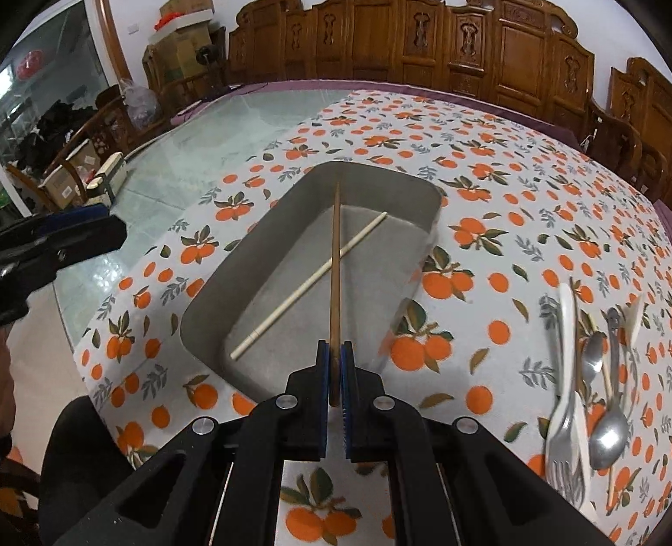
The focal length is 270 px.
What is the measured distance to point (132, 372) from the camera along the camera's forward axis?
0.18m

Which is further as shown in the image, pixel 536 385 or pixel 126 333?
pixel 126 333

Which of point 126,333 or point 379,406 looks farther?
point 126,333

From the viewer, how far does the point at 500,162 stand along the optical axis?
0.32 meters

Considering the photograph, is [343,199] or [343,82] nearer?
[343,199]

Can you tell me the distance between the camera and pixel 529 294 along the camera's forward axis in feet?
0.63

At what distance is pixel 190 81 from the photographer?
1.18 metres

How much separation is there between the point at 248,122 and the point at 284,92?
24.0cm

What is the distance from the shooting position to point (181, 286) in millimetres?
238

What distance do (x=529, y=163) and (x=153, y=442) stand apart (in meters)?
0.59

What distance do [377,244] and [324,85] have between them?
119.0cm

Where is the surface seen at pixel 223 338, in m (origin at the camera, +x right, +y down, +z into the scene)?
(-0.089, 0.051, 0.194)

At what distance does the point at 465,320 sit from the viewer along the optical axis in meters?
0.19

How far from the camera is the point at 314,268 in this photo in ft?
0.75

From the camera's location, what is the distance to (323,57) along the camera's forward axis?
108.4 centimetres

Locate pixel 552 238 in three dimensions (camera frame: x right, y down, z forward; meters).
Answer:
(0.246, -0.042, 0.228)

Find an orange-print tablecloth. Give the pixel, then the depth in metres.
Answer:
(487, 174), 0.301 metres

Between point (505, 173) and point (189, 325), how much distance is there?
1.349 feet
